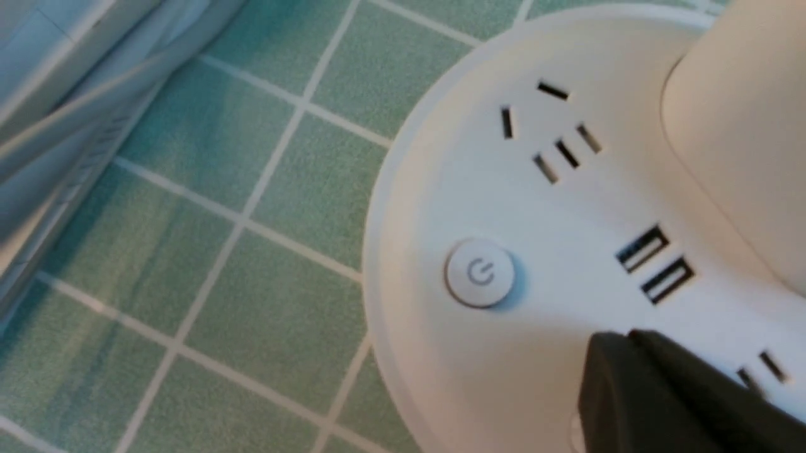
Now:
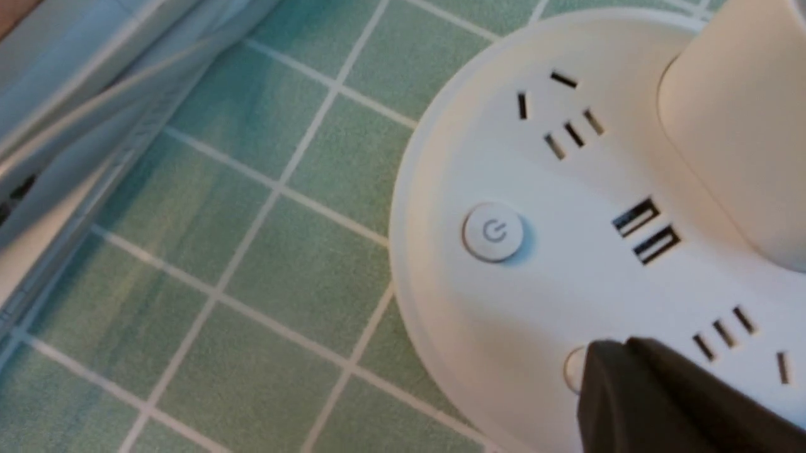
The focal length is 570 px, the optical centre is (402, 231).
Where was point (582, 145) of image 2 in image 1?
[576, 165]
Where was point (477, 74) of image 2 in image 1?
[455, 89]
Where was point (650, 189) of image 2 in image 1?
[658, 215]
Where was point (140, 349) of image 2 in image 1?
[94, 410]
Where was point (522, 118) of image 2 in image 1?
[508, 137]
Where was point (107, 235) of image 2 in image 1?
[54, 283]
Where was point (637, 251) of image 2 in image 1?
[645, 289]
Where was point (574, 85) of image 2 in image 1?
[565, 97]
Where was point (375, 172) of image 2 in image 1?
[349, 199]
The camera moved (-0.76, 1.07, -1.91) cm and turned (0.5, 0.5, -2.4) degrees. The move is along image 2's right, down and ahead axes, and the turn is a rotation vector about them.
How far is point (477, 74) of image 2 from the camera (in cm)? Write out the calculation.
In image 1: (455, 89)
Lens distortion: small
Without the rotation = (455, 89) rotated by (-0.5, -0.5, 2.4) degrees = (456, 97)
Shift in y = 97 - 74 = 23 px
Pixels from centre = 97 - 231 = -134 px
Depth = (focal length * move down - pixels from centre * move ahead) / shift = (570 * 1.07 - (-134) * (-1.91)) / 23 = (609.9 - 255.94) / 23 = 353.96 / 23 = 15.4 cm
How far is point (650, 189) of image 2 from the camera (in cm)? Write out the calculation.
In image 1: (658, 215)
Lens distortion: small
Without the rotation = (658, 215) rotated by (-0.5, -0.5, 2.4) degrees = (652, 231)
Shift in y = 231 - 189 = 42 px
Pixels from centre = 231 - 231 = 0 px
Depth = (focal length * move down - pixels from centre * move ahead) / shift = (570 * 1.07 - 0 * (-1.91)) / 42 = (609.9 - 0) / 42 = 609.9 / 42 = 14.5 cm
